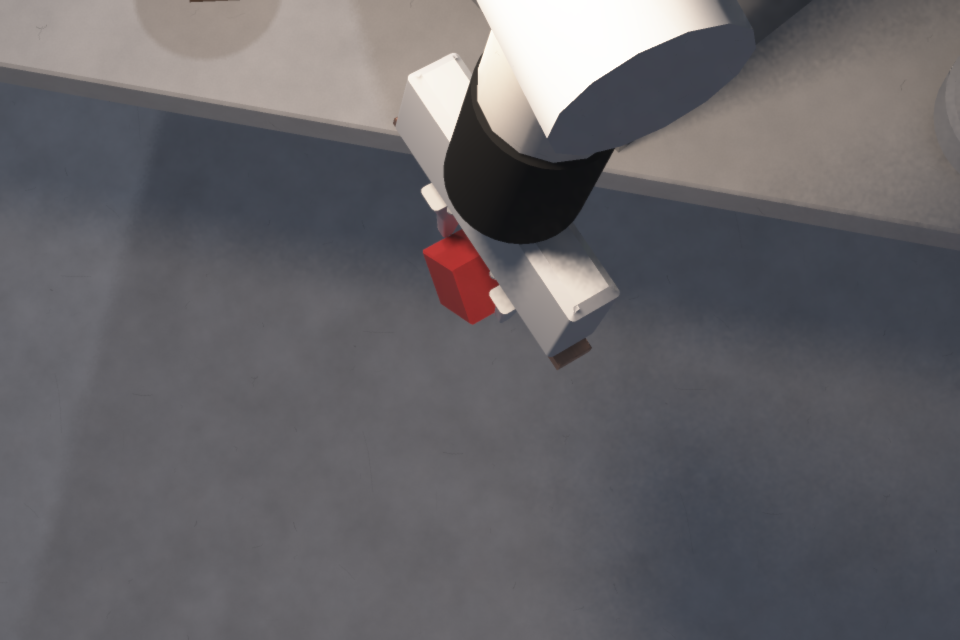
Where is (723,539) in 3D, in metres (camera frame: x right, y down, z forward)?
(0.231, 0.208, 1.561)

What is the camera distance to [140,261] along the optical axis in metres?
1.649

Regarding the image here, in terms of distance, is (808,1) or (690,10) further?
(808,1)

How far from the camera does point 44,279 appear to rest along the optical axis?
5.398 feet

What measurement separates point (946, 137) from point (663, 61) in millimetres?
486

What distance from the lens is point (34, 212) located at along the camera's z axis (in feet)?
5.464

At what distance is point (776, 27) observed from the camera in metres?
0.967

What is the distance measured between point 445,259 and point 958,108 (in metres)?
0.344

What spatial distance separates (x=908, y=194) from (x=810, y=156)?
0.059 metres

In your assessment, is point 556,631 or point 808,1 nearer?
point 808,1

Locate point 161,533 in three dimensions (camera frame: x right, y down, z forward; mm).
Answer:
(-304, 204, 1572)

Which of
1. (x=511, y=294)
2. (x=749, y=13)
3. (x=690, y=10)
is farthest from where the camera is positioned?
(x=749, y=13)

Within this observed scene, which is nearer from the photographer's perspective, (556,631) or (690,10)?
(690,10)

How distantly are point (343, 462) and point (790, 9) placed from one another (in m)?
0.773

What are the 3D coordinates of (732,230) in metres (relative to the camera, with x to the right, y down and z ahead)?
(0.253, -0.090, 1.646)

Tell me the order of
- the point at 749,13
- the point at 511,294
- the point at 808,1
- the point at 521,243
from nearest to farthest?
the point at 521,243 < the point at 511,294 < the point at 749,13 < the point at 808,1

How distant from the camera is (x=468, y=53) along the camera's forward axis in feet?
3.178

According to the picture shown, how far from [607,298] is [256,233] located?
104.4 centimetres

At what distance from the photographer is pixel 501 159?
58.5 centimetres

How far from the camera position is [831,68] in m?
0.962

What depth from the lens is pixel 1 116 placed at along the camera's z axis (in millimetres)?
1695

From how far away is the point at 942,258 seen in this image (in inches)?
64.33

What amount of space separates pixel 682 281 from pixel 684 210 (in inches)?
2.95
